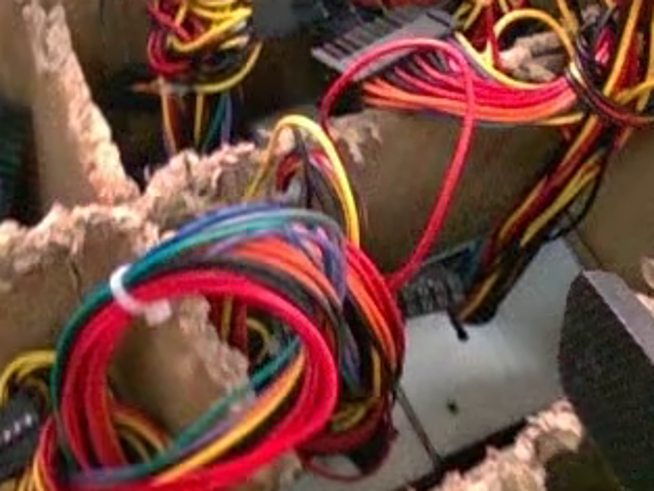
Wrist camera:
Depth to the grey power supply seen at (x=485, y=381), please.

0.316 m

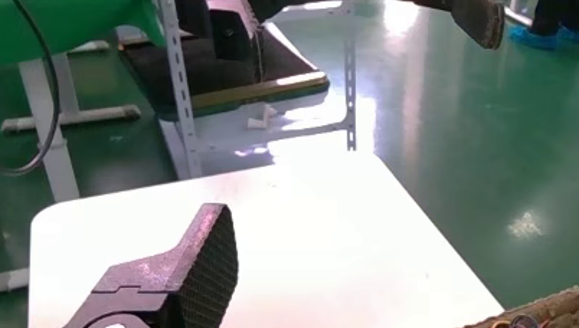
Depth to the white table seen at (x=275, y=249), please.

0.927 m

